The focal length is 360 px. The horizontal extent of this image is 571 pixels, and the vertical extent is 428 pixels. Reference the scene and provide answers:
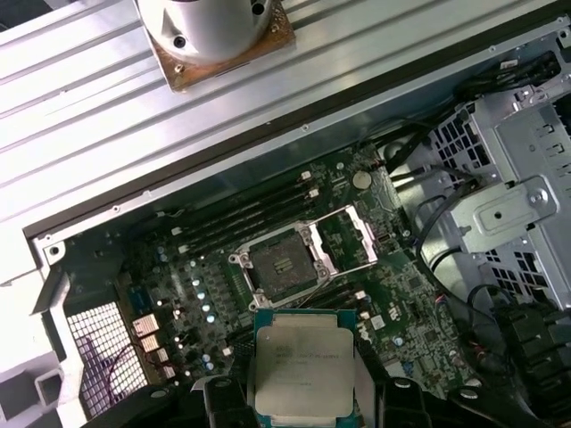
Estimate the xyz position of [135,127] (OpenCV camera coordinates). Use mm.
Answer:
(-175, -107, 415)

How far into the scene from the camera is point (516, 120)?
302 mm

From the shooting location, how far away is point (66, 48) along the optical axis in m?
0.424

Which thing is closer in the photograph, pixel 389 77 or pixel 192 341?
pixel 389 77

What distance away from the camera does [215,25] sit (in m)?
0.352

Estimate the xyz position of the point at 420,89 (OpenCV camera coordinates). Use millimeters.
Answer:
(95, -89, 245)

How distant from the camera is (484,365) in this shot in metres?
0.367

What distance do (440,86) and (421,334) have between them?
248 mm

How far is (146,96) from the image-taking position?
41.7 centimetres

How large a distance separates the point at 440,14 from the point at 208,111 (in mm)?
297

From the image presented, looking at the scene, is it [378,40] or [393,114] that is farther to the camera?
[378,40]

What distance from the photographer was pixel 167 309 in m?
0.379

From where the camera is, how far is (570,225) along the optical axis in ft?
0.968

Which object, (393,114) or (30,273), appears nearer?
(30,273)

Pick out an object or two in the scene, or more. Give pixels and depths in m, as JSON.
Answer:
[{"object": "cpu", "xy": [303, 369], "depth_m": 0.152}, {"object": "socket", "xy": [281, 262], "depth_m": 0.378}]

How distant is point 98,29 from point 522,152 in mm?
479

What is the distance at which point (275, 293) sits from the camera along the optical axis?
0.374m

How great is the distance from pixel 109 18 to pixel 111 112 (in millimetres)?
119
